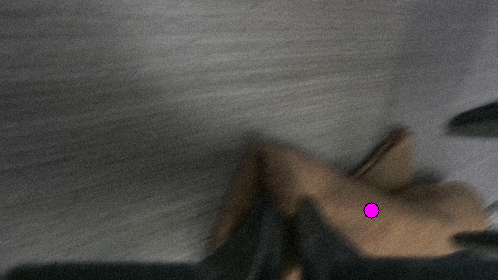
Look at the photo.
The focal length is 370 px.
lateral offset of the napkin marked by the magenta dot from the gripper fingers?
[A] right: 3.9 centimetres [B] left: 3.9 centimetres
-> [A]
